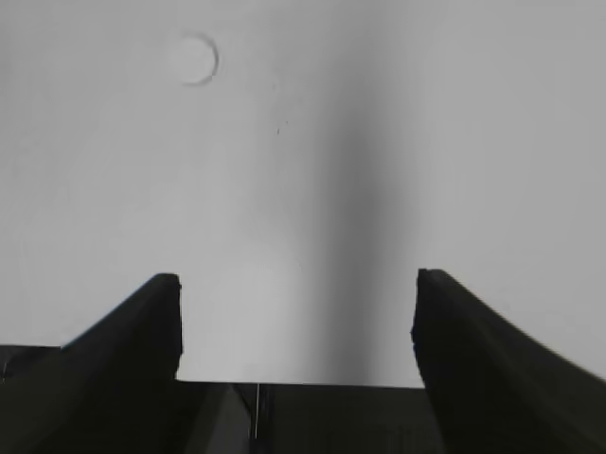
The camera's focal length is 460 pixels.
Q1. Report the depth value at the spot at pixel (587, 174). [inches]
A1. approx. 15.1 in

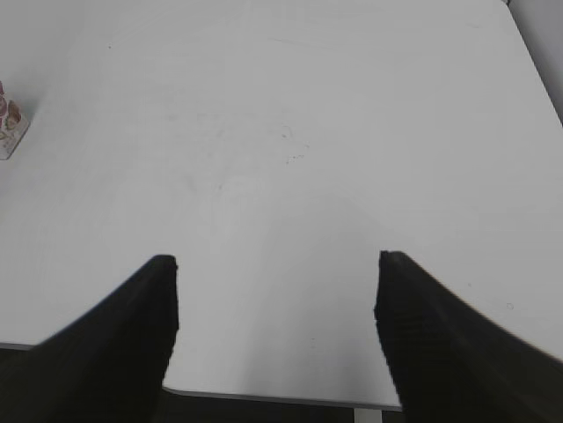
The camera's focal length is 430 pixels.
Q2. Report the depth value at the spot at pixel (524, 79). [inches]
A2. approx. 21.0 in

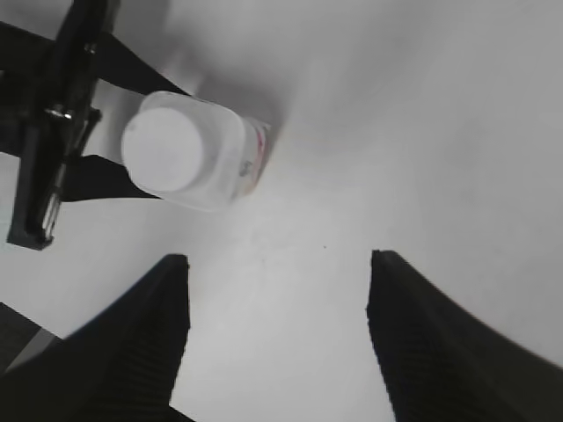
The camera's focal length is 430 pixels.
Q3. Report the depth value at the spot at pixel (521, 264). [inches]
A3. approx. 11.7 in

